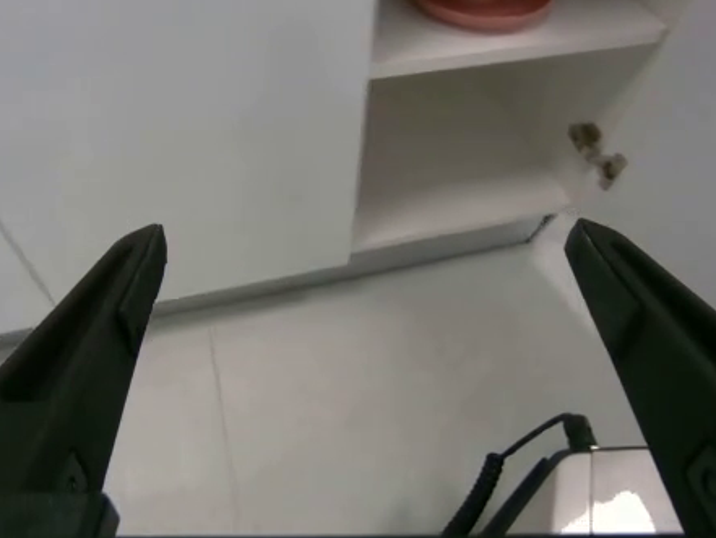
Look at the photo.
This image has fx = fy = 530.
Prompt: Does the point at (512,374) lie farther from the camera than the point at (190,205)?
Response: Yes

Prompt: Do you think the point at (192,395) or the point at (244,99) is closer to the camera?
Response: The point at (244,99) is closer.

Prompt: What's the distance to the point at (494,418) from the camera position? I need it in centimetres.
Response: Approximately 69.4 cm.

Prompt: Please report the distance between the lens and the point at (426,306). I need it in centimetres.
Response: Estimated at 78.8 cm.

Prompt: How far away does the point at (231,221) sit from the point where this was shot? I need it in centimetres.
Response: The depth is 57.1 cm.

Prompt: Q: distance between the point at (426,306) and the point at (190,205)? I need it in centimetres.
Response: Close to 39.3 cm.

